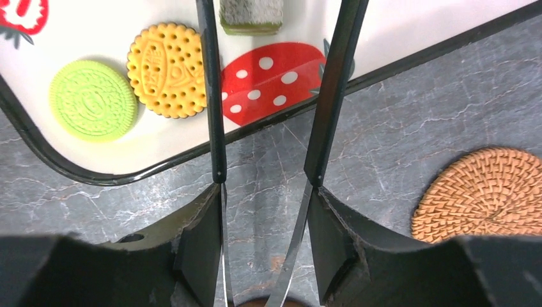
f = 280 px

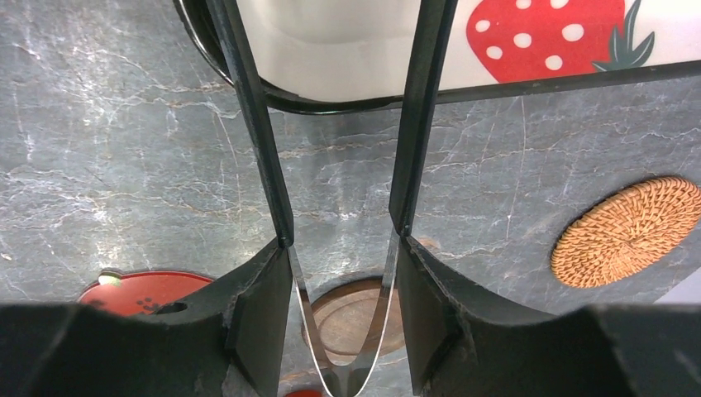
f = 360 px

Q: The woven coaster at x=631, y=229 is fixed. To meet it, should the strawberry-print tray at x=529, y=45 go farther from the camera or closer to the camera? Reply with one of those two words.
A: farther
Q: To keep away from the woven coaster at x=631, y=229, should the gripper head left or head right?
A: left
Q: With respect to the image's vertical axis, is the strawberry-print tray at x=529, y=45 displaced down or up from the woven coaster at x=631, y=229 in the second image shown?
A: up
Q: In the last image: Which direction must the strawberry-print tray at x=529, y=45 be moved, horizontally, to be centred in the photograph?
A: left
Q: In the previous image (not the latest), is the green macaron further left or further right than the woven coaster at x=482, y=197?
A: left
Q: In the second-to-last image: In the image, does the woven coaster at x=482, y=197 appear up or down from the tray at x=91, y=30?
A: down
